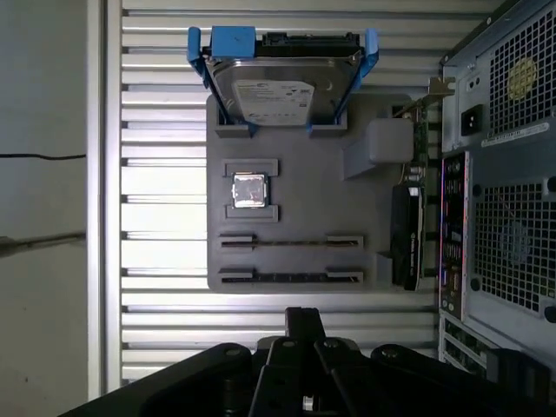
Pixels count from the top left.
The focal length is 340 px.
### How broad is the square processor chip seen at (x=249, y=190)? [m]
0.035

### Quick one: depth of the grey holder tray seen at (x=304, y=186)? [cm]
35.7

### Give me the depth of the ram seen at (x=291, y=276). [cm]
35.6

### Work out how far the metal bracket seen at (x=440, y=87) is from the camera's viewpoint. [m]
0.239

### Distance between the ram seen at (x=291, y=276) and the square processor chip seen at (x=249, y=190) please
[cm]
9.9

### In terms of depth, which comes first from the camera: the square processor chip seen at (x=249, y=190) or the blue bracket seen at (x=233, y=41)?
blue bracket

